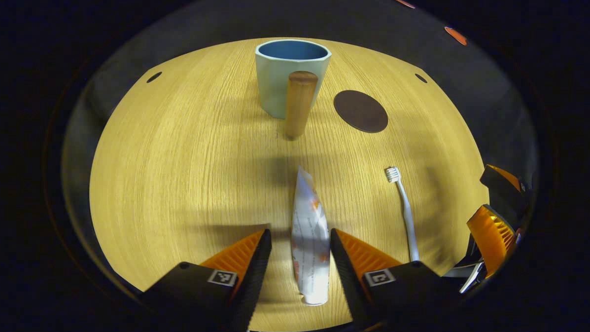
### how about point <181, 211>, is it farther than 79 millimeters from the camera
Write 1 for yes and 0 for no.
1

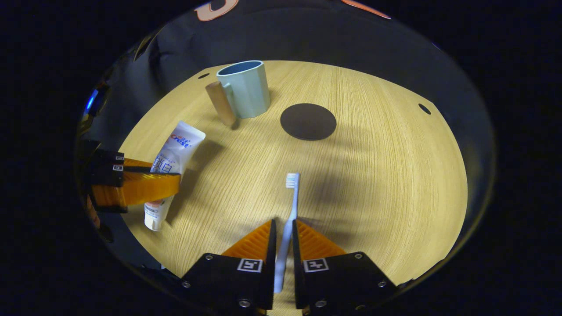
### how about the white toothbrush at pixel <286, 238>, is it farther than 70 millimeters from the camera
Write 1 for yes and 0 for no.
1

